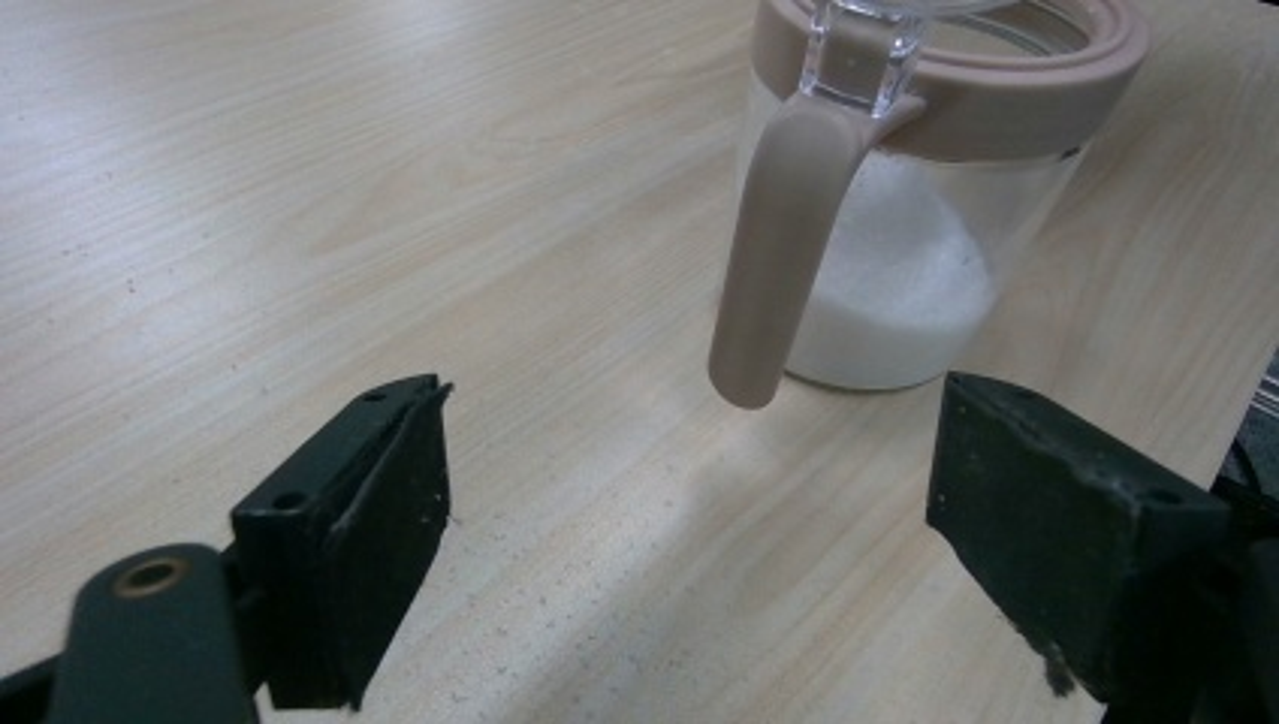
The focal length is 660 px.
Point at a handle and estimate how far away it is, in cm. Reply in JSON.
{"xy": [825, 134], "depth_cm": 11.2}
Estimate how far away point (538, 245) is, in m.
0.224
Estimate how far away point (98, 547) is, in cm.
15.0
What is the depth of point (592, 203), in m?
0.241
